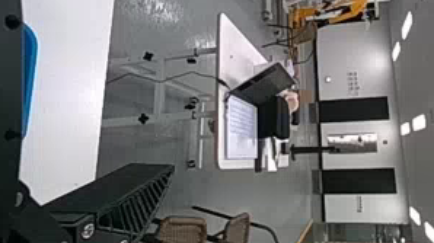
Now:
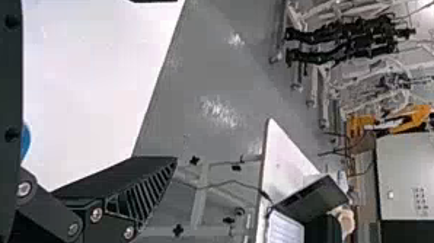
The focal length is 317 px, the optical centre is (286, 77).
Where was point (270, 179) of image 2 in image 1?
[225, 69]
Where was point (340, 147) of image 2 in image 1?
[283, 38]
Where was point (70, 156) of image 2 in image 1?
[57, 55]
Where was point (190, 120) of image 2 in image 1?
[133, 16]
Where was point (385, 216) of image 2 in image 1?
[322, 97]
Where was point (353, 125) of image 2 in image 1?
[295, 17]
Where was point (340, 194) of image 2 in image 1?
[288, 78]
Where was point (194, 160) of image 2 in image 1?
[148, 56]
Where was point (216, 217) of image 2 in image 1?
[172, 107]
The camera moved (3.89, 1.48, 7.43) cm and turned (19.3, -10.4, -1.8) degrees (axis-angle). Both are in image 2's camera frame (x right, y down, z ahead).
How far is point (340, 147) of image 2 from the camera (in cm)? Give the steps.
Match in image 1: (283, 38)
Lens distortion: small
With the camera's turn undone = (283, 38) rotated by (-19.3, 10.4, 1.8) degrees = (342, 147)
Parallax in x = 342 - 340 = 2 px, too small to triangulate
Estimated depth ≈ 557.0 cm
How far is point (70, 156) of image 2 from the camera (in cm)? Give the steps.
Match in image 1: (57, 55)
Lens distortion: small
With the camera's turn undone = (57, 55) rotated by (-19.3, 10.4, 1.8) degrees = (129, 155)
Parallax in x = 129 - 70 = 59 px
Pixels from centre = 129 - 286 = -157 px
Depth = (focal length · move right - pixels from centre · move ahead) / parallax = (317 · 3.89 - (-157) · 7.43) / 59 = (1233.13 - (-1166.51)) / 59 = 2399.64 / 59 = 40.7 cm
